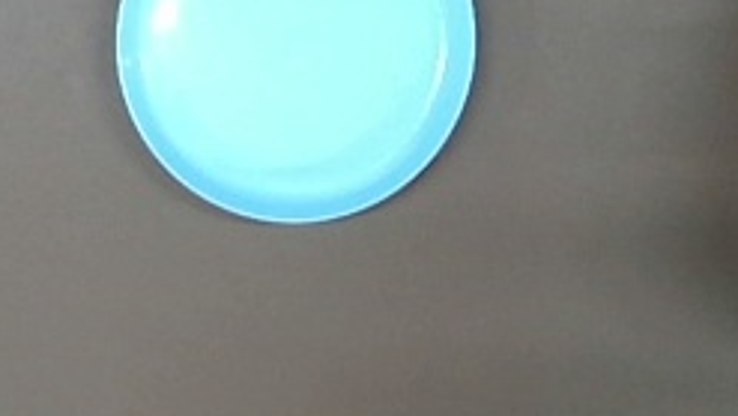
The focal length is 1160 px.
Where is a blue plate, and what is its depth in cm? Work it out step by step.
Pixel: (294, 13)
Opposite edges: (118, 41), (473, 41)
Span in the image = 473 - 118 = 355 px
True span ~ 18.5 cm
Depth = focal length * true span / span in the image = 1160 * 18.5 / 355 = 60.5 cm
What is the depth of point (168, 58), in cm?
61.2
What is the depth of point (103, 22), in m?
0.620
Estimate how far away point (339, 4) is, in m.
0.607
